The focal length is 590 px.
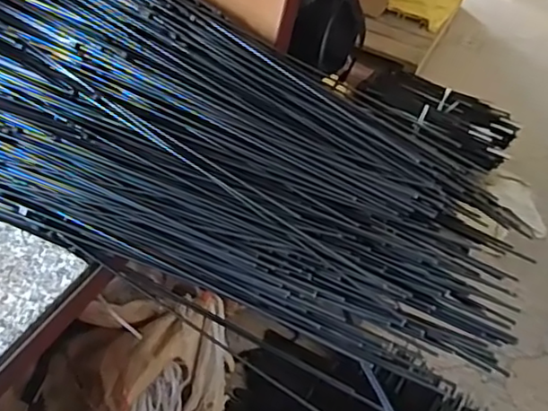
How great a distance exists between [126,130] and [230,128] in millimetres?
92

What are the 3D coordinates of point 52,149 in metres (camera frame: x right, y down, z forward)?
(-0.200, -0.051, 0.500)

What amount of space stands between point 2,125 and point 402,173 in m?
0.36

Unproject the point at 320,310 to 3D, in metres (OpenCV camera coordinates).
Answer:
(0.031, 0.080, 0.480)

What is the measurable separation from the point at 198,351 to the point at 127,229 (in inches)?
19.85

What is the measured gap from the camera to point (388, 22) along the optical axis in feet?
7.46

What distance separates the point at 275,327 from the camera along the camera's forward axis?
1.44 m

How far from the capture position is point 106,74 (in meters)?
0.54

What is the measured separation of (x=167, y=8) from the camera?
593mm

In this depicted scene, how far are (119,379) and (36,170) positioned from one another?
512 millimetres

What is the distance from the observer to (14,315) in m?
0.47

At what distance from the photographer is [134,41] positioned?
0.57m

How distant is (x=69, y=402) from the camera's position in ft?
3.49

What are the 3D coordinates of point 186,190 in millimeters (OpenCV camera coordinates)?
(-77, -13, 491)

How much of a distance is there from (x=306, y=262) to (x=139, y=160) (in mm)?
164

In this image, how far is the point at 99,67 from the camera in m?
0.54

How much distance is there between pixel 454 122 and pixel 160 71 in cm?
130.8

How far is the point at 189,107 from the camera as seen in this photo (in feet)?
1.73
